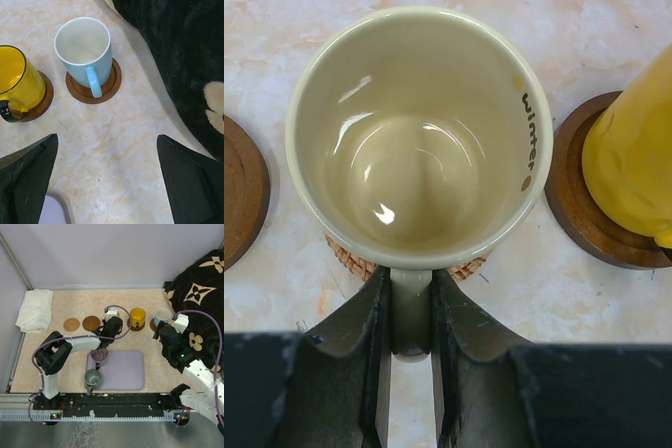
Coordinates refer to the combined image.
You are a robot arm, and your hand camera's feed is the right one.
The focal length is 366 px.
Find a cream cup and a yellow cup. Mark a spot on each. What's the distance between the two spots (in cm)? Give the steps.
Cream cup: pixel (415, 140), depth ~ 14.0 cm
Yellow cup: pixel (644, 149), depth ~ 15.5 cm
Difference across the image ~ 9.8 cm
Depth difference = 15.5 - 14.0 = 1.5 cm
Total distance = sqrt(difference across the image**2 + depth difference**2) = sqrt(9.8**2 + 1.5**2) = 9.9 cm
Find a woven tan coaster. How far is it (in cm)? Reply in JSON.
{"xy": [352, 263], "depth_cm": 20.4}
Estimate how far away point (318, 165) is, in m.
0.117
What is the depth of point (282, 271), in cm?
20.5
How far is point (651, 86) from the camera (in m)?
0.147
